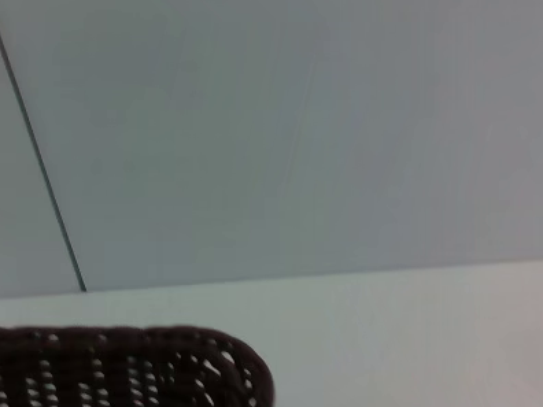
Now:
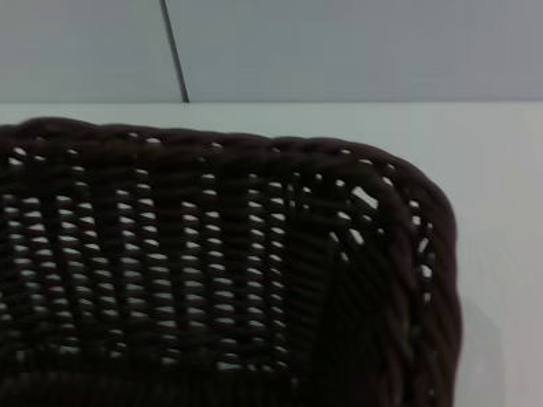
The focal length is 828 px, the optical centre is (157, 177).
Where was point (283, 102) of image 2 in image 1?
[165, 285]
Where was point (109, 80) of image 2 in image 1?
[15, 278]
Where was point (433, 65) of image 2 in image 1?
[280, 249]
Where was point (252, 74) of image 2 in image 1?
[137, 265]
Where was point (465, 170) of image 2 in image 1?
[313, 334]
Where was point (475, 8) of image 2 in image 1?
[302, 205]
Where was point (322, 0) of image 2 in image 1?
[186, 205]
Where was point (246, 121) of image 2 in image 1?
[135, 305]
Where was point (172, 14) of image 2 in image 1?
[65, 222]
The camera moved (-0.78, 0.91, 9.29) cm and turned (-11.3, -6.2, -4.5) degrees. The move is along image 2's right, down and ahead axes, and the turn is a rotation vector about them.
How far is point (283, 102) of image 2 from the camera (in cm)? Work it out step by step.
Same point in image 1: (165, 285)
Lens distortion: small
With the camera's turn undone = (165, 285) rotated by (11.3, 6.2, 4.5) degrees = (253, 125)
Disparity in x = 253 − 283 = -30 px
Pixels from centre = 253 − 157 = 96 px
Depth = (focal length × move right − pixels from centre × move ahead) ÷ disparity = (828 × (-0.78) − 96 × 9.29) ÷ (-30) = (-645.84 − 891.84) ÷ (-30) = -1537.68 ÷ (-30) = 51.3 cm
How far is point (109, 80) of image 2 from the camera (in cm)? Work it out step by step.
Same point in image 1: (15, 278)
Lens distortion: small
With the camera's turn undone = (15, 278) rotated by (11.3, 6.2, 4.5) degrees = (105, 106)
Disparity in y = 106 − 80 = 26 px
Pixels from centre = 106 − 177 = -71 px
Depth = (focal length × move down − pixels from centre × move ahead) ÷ disparity = (828 × 0.91 − (-71) × 9.29) ÷ 26 = (753.48 − (-659.59)) ÷ 26 = 1413.07 ÷ 26 = 54.3 cm
